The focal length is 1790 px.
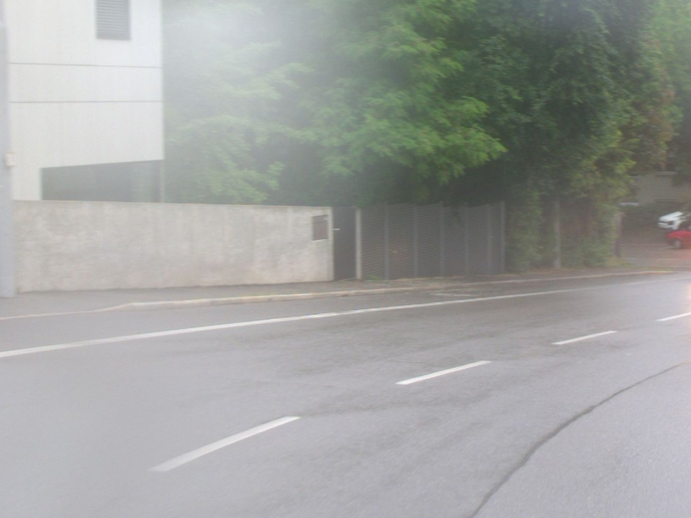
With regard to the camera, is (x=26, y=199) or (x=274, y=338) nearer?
(x=274, y=338)

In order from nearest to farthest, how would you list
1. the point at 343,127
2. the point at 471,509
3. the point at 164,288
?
the point at 471,509
the point at 164,288
the point at 343,127

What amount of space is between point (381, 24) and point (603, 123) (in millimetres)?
6507

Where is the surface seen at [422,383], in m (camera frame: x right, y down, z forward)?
(0.72, 1.16, 16.78)

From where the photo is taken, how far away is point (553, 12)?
1534 inches

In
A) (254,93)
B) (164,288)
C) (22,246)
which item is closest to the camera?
(22,246)

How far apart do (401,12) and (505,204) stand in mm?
9528

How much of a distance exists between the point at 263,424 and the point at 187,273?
16.3m

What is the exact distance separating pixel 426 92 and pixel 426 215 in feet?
12.7

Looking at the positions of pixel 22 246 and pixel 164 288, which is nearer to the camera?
pixel 22 246

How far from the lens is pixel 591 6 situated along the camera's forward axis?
130 ft

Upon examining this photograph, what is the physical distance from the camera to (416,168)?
40.5 meters

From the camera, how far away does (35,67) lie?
2831 cm

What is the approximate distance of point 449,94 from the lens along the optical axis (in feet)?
130

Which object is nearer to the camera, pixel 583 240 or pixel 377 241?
pixel 377 241

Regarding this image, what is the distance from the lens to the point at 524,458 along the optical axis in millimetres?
12204

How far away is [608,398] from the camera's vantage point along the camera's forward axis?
15999 mm

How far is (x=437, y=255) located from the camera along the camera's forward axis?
4109 centimetres

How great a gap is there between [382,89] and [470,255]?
6947mm

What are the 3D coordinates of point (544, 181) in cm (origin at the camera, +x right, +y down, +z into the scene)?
(485, -189, 4395)

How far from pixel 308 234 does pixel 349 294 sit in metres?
2.67

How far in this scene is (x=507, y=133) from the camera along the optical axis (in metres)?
39.5

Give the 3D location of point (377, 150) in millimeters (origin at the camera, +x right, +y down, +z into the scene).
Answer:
(660, -2217, 36729)
